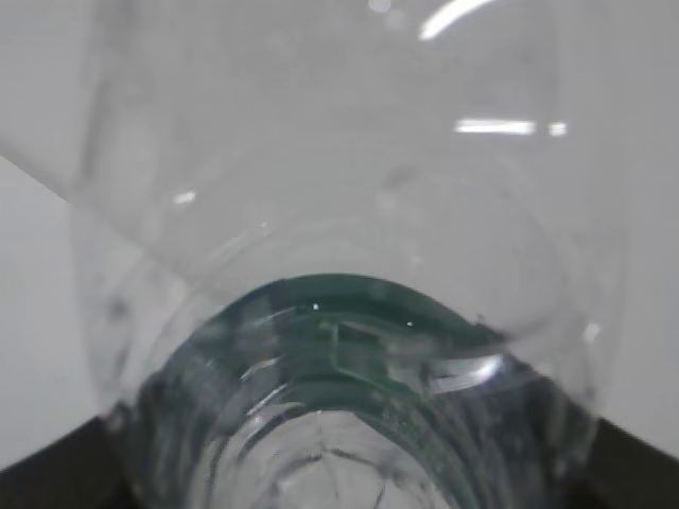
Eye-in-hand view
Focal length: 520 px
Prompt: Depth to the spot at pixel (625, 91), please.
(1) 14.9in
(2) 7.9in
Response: 1

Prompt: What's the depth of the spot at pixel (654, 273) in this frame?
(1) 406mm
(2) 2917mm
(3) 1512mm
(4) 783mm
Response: 1

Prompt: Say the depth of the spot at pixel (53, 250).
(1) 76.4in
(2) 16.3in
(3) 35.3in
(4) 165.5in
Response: 2

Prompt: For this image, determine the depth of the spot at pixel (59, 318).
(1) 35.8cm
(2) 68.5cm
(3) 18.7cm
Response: 1

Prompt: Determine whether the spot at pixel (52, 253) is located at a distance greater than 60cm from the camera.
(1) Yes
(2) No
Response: 2

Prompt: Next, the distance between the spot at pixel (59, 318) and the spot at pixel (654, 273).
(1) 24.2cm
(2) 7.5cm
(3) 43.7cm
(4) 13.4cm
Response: 3

